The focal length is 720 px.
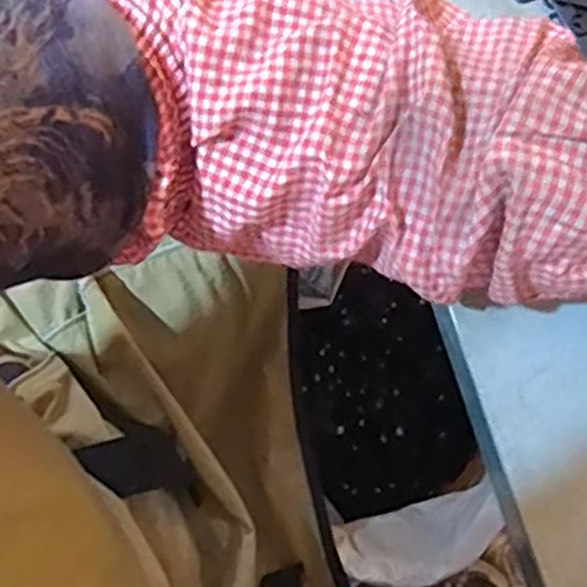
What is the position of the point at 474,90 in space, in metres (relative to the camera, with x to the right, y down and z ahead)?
(0.064, -0.071, 0.243)

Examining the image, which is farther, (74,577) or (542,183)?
(74,577)

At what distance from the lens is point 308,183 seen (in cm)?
25.6

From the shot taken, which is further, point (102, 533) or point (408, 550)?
point (408, 550)

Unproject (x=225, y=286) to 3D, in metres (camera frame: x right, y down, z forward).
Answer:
(-0.046, -0.006, 0.511)

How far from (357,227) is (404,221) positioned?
0.020 m

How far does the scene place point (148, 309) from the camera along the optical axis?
0.497m

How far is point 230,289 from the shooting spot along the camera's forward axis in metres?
0.514

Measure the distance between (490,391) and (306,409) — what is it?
1.354 feet

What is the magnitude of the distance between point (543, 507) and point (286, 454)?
29.2cm

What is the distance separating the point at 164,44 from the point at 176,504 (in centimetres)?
30.5

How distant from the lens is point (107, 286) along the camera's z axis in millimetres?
486

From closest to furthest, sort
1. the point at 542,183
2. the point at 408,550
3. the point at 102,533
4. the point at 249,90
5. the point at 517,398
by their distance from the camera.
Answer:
the point at 542,183
the point at 249,90
the point at 102,533
the point at 517,398
the point at 408,550

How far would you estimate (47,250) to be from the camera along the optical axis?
0.242m

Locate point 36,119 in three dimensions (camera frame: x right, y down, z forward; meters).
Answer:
(-0.075, -0.051, 0.214)

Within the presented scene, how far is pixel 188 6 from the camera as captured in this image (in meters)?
0.246

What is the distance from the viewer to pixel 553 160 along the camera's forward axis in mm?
220

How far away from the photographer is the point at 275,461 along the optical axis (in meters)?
0.565

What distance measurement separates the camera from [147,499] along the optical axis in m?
0.440

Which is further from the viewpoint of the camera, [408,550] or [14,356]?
[408,550]

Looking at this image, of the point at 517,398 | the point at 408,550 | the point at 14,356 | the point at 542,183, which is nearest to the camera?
the point at 542,183

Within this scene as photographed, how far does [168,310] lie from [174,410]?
0.230ft

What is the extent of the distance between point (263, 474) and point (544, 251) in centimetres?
37.6
